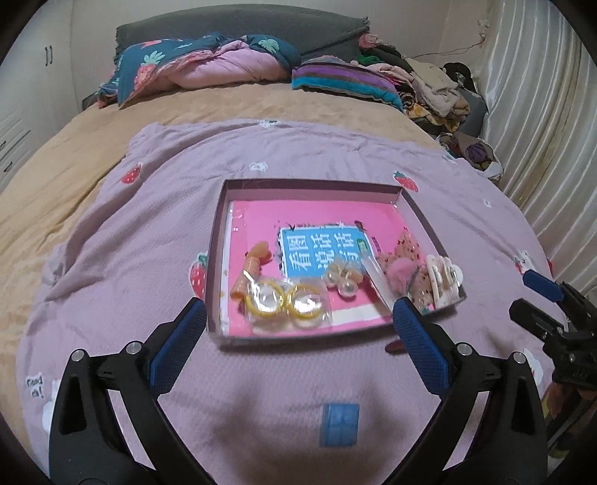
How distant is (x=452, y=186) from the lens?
48.3 cm

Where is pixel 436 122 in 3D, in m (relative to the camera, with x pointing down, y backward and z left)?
(-0.889, -1.371, -1.069)

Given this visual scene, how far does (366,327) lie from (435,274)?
12.9cm

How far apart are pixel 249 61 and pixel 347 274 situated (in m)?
1.16

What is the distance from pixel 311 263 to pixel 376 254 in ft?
0.31

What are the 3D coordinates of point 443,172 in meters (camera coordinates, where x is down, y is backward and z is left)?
(-0.182, -0.531, -0.407)

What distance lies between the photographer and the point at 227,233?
0.982 feet

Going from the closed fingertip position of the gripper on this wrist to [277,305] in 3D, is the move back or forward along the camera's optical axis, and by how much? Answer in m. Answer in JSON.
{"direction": "forward", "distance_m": 0.077}

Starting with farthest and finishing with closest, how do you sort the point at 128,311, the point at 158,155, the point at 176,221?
the point at 158,155 → the point at 176,221 → the point at 128,311

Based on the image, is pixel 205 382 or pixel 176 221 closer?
pixel 205 382

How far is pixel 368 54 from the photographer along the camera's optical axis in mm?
1328

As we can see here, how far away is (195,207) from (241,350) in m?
0.21

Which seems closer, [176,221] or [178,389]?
[178,389]

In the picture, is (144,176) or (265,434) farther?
(144,176)

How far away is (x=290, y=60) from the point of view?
37.33 inches

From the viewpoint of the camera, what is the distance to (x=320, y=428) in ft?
0.51

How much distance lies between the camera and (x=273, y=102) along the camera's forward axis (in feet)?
2.44

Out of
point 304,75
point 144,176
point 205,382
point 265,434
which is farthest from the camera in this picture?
point 304,75

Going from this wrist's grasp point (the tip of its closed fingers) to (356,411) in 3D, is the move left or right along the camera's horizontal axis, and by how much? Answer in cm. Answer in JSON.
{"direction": "right", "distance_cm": 5.2}

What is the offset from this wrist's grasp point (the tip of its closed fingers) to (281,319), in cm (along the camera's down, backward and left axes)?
(4.4, -8.0, 1.6)

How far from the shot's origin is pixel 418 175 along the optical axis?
0.48 metres

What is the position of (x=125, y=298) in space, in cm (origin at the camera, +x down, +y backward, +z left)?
(7.2, -21.0, 20.5)

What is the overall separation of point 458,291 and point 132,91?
137.3cm

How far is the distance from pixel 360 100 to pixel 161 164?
3.253 feet

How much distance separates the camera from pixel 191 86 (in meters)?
0.86

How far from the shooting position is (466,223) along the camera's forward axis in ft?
1.26

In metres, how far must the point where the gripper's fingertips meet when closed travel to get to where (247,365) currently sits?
0.12
